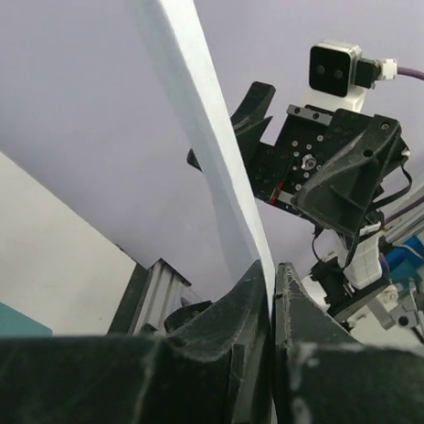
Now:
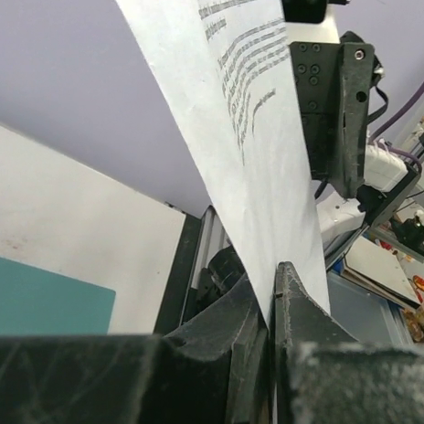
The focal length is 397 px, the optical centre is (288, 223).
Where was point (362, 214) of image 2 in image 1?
[325, 300]
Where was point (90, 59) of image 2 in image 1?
[88, 86]
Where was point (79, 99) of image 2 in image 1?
[60, 118]
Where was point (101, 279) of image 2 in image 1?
[38, 313]
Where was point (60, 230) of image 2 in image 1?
[4, 248]
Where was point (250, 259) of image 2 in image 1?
moved
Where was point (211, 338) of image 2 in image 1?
on the gripper
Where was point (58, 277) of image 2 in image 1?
out of view
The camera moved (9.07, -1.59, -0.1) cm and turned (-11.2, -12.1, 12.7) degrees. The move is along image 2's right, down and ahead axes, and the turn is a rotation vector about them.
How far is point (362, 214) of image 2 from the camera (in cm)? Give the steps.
In image 1: (325, 300)
Lens distortion: small
With the camera's turn undone = (325, 300) rotated by (11.2, 12.1, -12.7) degrees = (419, 204)
Disparity in x = 419 - 362 = 57 px
Pixels from centre = 419 - 288 = 131 px
Depth = (focal length * move right - pixels from centre * move ahead) / disparity = (397 * 9.07 - 131 * (-0.1)) / 57 = (3600.79 - (-13.1)) / 57 = 3613.89 / 57 = 63.4 cm
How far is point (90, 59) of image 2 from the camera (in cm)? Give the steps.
In image 1: (88, 86)
Lens distortion: small
With the camera's turn undone = (88, 86) rotated by (11.2, 12.1, -12.7) degrees = (141, 49)
Disparity in x = 141 - 90 = 51 px
Pixels from centre = 141 - 288 = -147 px
Depth = (focal length * move right - pixels from centre * move ahead) / disparity = (397 * 9.07 - (-147) * (-0.1)) / 51 = (3600.79 - 14.7) / 51 = 3586.09 / 51 = 70.3 cm
